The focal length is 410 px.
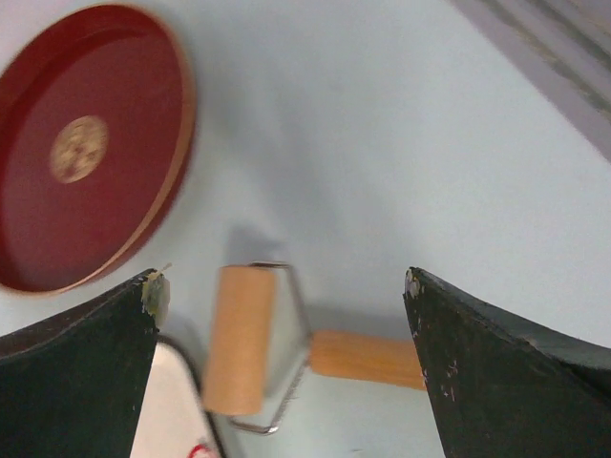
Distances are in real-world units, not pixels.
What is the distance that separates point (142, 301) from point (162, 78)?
322mm

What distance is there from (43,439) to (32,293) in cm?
33.7

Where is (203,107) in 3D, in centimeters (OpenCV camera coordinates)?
(-9.3, -11.0, 36.8)

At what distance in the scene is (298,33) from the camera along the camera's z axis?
1.158 feet

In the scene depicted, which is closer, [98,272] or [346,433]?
[346,433]

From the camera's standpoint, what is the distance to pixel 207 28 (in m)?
0.39

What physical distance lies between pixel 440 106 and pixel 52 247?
368 millimetres

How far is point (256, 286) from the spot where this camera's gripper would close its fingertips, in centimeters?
12.7

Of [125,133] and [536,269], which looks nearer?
[536,269]

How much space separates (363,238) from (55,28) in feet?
1.33

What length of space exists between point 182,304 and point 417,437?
0.636ft

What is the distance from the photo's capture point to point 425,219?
0.28 meters

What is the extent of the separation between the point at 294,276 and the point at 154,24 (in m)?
0.28

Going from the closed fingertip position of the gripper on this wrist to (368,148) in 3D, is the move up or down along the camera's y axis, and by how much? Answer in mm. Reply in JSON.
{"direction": "up", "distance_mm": 77}

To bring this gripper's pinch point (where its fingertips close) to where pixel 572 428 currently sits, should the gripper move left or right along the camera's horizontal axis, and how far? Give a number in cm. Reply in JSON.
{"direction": "right", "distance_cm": 5.0}

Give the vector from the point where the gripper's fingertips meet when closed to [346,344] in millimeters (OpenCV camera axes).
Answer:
(32, 53, 102)

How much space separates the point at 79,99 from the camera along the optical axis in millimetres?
424

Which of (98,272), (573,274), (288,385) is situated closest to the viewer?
(573,274)

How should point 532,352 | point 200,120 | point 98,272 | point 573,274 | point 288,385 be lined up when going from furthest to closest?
point 200,120 → point 98,272 → point 288,385 → point 573,274 → point 532,352

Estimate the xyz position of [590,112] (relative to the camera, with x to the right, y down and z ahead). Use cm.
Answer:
(17.8, -7.3, 26.4)

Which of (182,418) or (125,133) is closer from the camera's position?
(182,418)

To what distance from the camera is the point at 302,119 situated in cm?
33.1

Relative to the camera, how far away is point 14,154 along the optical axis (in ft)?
1.45

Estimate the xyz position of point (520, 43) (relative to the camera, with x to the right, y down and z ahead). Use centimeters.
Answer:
(14.8, -12.8, 28.9)

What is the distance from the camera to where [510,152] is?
273mm

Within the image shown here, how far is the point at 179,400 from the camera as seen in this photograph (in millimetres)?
303

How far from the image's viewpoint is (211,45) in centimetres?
38.4
